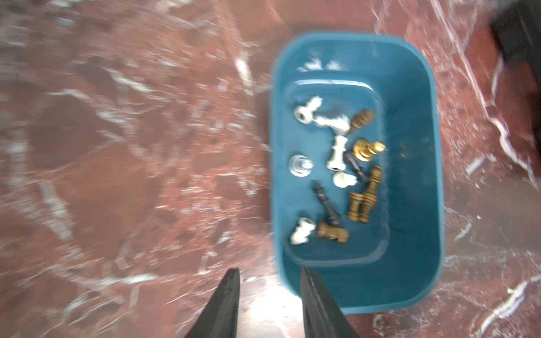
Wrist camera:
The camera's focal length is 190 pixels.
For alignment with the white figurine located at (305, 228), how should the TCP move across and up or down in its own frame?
right: 1.6 inches / down: 2.8 inches
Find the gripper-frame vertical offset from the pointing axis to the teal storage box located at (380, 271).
down: 4.4 inches
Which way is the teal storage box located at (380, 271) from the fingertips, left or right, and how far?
right: 5.0 inches
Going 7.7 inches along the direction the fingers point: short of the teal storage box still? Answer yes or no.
no
